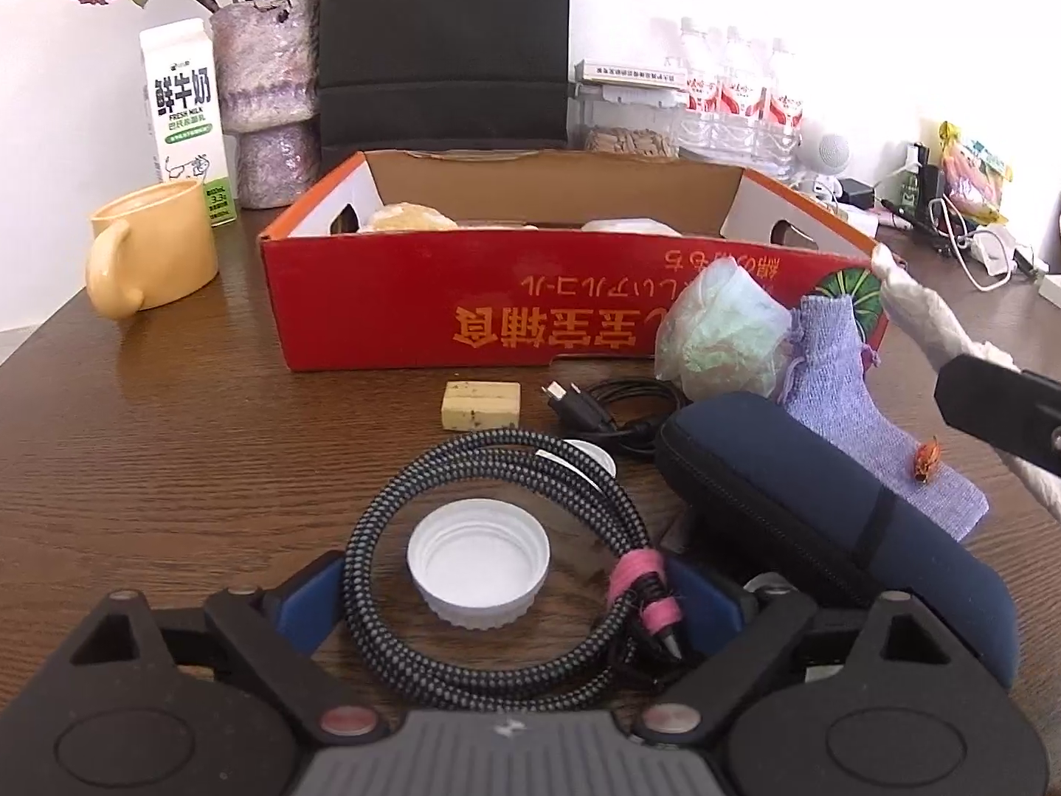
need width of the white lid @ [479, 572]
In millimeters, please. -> To fit around the white lid @ [479, 572], the fingers should spread 41 millimeters.
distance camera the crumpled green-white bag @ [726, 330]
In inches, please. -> The estimated depth of the crumpled green-white bag @ [726, 330] from the camera is 7.6 inches.
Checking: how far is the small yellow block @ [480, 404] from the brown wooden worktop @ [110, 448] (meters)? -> The brown wooden worktop @ [110, 448] lies at a distance from the small yellow block @ [480, 404] of about 0.179 meters.
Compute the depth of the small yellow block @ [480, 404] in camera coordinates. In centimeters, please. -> The depth of the small yellow block @ [480, 404] is 22.0 centimeters.
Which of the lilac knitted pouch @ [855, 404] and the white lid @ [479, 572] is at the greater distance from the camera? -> From the camera's viewpoint, the farther of the lilac knitted pouch @ [855, 404] and the white lid @ [479, 572] is the lilac knitted pouch.
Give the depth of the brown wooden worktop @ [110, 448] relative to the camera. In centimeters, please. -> From the lens, the brown wooden worktop @ [110, 448] is about 21.1 centimeters away.
